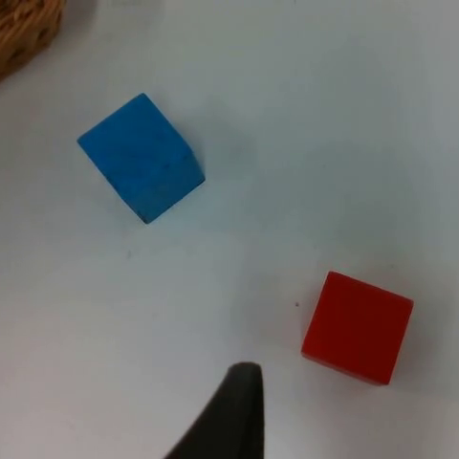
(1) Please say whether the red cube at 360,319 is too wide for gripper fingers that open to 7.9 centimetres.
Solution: No
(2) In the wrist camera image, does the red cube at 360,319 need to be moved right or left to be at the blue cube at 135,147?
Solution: Left
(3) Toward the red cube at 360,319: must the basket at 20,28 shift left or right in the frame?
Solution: Right
